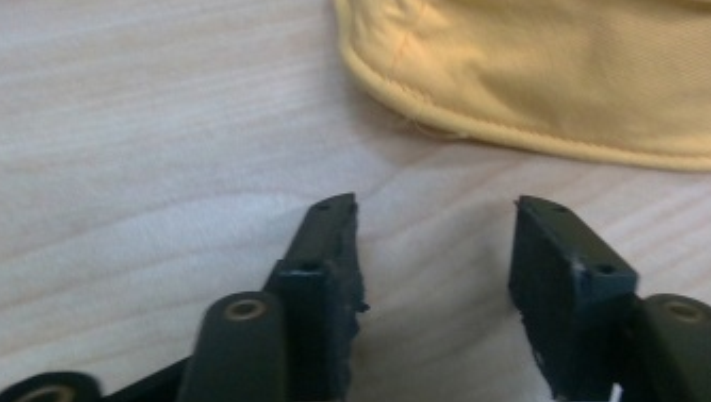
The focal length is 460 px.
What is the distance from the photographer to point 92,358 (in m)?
0.10

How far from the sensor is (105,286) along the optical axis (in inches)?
4.28

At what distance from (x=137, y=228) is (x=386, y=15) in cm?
7.6

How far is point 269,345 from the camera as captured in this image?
6.3 cm

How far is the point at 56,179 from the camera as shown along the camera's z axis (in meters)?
0.12

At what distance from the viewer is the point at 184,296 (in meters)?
0.11

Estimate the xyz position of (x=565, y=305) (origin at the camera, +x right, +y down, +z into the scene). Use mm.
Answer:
(33, 16, 69)

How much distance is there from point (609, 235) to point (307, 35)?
9.6 centimetres

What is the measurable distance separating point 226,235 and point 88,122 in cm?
4.9

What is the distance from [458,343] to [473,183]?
39 millimetres

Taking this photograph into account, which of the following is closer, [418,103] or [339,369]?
[339,369]

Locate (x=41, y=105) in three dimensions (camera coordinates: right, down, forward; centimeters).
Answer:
(-8.1, -2.5, 12.6)

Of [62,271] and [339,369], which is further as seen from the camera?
[62,271]

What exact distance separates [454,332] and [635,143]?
64 mm

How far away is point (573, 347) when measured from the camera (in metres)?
0.07

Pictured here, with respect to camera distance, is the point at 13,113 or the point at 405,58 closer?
the point at 405,58

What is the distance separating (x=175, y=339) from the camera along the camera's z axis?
104 millimetres

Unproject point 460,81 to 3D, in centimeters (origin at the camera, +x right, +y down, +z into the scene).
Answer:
(2.4, -2.7, 10.4)

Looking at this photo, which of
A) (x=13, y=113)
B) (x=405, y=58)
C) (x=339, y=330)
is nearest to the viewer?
(x=339, y=330)

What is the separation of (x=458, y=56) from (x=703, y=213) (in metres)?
0.07

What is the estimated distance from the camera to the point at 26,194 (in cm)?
11.7

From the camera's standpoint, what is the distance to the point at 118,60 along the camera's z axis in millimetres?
130

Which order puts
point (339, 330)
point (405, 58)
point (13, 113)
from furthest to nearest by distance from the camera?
1. point (13, 113)
2. point (405, 58)
3. point (339, 330)
